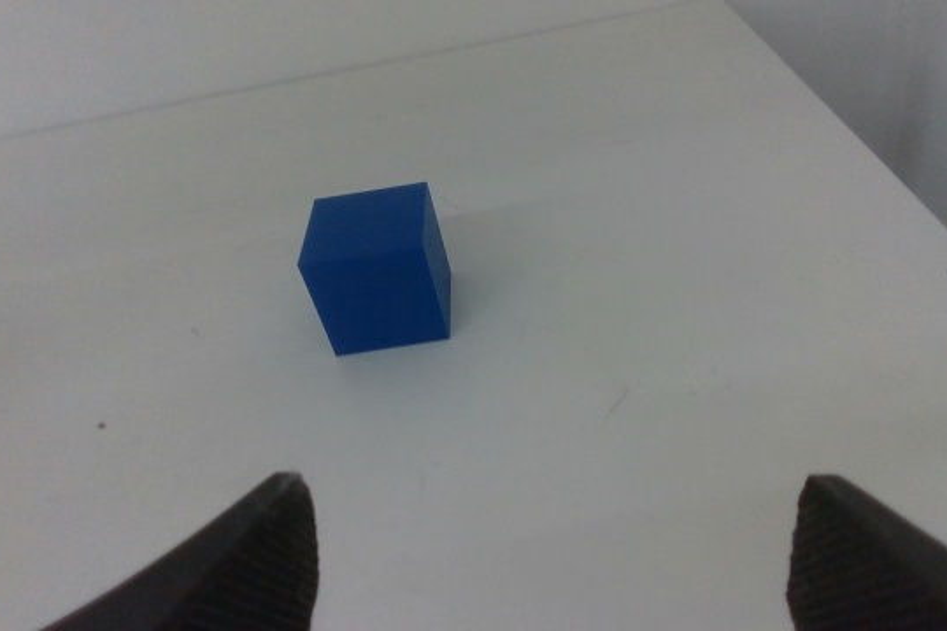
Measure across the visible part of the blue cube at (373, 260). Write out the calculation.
Actual size: about 6.8 cm
Edges: (362, 193), (387, 347)
Size in pixels = sqrt((387 - 362)^2 + (347 - 193)^2) = 156 px
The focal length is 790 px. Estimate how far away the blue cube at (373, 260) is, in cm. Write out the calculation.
Depth = focal length * actual size / size in pixels = 790 * 6.8 / 156 = 34.4 cm
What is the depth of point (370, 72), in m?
0.605
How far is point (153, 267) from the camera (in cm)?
43.2
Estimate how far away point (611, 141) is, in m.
0.461
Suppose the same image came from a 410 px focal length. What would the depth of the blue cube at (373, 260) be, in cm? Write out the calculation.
Depth = focal length * actual size / size in pixels = 410 * 6.8 / 156 = 17.9 cm
